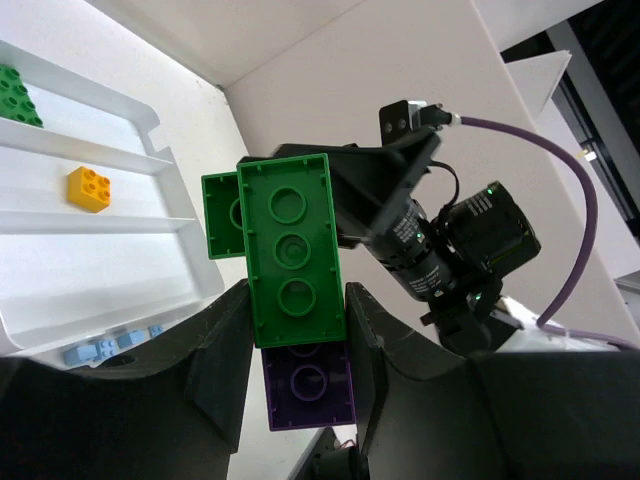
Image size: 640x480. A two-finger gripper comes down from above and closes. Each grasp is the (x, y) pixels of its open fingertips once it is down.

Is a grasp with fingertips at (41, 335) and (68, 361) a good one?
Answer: Yes

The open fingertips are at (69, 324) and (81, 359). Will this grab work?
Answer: Yes

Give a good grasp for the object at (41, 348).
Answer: [[51, 332], [64, 364]]

